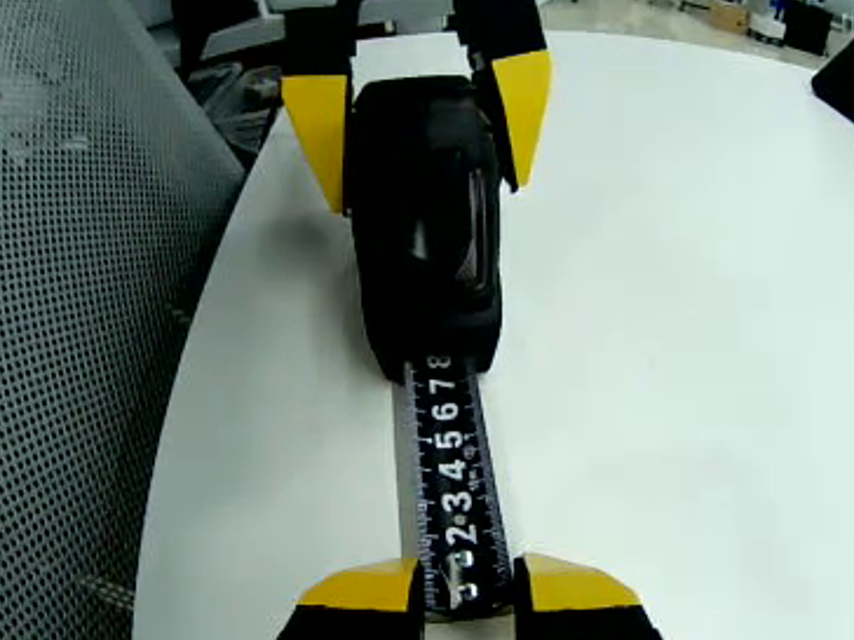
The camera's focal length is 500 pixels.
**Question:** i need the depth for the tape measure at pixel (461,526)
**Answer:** About 127 mm from the camera.

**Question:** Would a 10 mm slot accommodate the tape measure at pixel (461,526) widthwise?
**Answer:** No.

